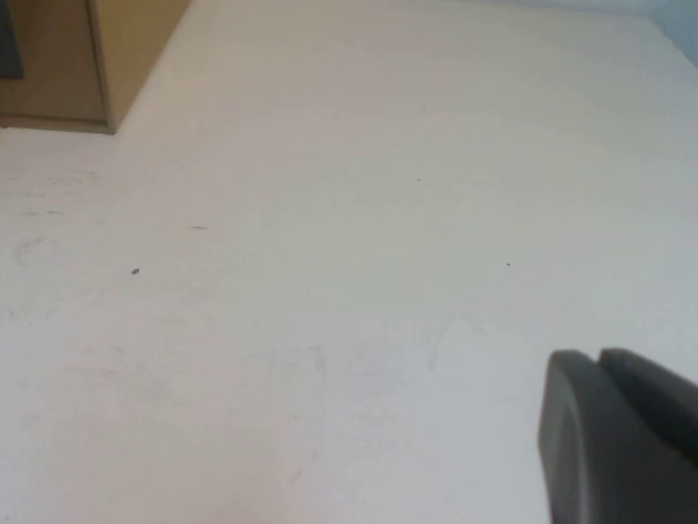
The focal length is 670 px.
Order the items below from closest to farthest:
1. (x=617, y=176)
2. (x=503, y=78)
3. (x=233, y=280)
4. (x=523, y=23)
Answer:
(x=233, y=280) → (x=617, y=176) → (x=503, y=78) → (x=523, y=23)

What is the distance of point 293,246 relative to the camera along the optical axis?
361 mm

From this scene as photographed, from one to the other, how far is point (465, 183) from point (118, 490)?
0.27 metres

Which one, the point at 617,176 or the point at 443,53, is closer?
the point at 617,176

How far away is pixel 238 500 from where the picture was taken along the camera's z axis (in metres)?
0.24

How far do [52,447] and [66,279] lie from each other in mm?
99

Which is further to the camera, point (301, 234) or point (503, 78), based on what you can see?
point (503, 78)

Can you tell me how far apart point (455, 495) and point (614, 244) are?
0.20 meters

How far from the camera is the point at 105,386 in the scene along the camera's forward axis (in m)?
0.28

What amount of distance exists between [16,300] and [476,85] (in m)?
0.38

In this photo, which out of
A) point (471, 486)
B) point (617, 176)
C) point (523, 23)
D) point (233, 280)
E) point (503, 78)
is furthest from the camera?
point (523, 23)

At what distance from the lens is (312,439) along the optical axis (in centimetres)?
26.5

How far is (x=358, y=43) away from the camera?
59.2 centimetres

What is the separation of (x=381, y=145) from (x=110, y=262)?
0.20m

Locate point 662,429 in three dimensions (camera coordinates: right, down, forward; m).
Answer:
(0.040, 0.022, 0.087)

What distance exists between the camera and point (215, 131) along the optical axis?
1.487ft

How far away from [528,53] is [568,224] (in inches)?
10.38

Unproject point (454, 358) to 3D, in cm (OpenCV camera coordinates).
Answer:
(4.8, 4.4, 30.5)

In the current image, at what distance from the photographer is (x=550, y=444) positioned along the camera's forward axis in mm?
116

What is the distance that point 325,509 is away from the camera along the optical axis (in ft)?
0.79

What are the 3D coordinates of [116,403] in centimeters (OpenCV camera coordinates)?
(-9.4, 5.8, 27.1)

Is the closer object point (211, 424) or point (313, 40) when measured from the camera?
point (211, 424)

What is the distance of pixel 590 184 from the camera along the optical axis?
1.422 feet
